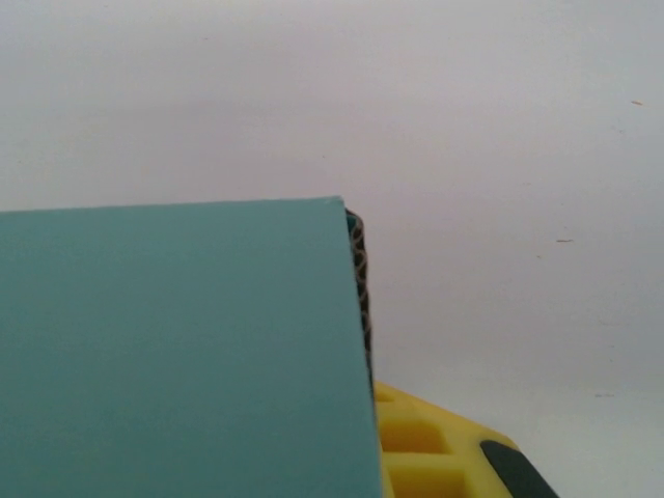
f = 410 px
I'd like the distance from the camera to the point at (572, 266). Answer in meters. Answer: 0.200m.
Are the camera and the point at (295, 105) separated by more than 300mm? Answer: No.
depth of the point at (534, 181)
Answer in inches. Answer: 8.4in.
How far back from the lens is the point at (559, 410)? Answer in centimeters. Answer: 17.9cm.
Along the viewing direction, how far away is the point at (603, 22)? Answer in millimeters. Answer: 248mm.
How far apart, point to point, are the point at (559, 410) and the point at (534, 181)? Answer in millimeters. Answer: 114mm.
